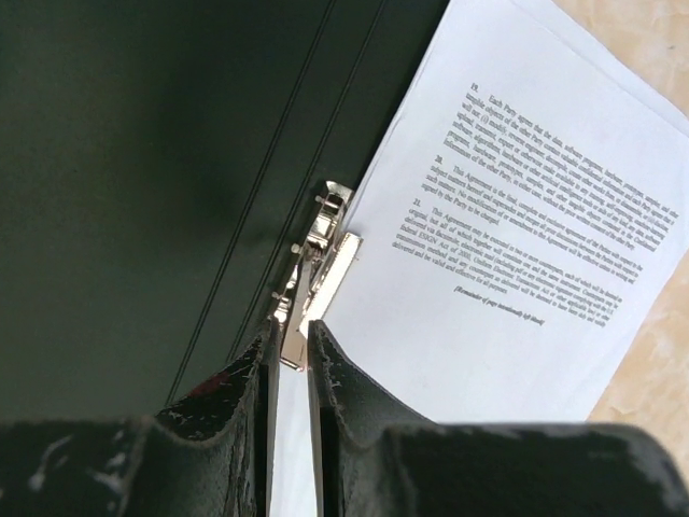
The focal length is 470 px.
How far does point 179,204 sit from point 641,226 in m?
0.26

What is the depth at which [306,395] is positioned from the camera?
0.763 feet

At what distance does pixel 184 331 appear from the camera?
205mm

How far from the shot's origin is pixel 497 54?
21.2 cm

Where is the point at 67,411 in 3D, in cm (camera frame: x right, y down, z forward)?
(-12.6, 7.0, 19.9)

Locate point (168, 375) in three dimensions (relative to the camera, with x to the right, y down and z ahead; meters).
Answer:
(-0.082, 0.055, 0.210)

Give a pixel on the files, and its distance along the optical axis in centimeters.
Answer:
[516,248], 25.2 centimeters

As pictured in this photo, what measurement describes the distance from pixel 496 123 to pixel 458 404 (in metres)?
0.16

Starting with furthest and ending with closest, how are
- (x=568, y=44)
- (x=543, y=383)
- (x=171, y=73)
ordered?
(x=543, y=383)
(x=568, y=44)
(x=171, y=73)

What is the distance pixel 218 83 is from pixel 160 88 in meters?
0.02

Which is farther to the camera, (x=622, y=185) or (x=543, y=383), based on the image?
(x=543, y=383)

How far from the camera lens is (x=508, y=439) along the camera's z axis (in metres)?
0.04

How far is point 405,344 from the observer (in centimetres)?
24.6

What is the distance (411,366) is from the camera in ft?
0.83

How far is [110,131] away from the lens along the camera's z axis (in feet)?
0.55

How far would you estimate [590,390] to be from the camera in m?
0.32

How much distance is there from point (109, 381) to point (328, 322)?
0.343 ft

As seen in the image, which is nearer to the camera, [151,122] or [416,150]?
[151,122]
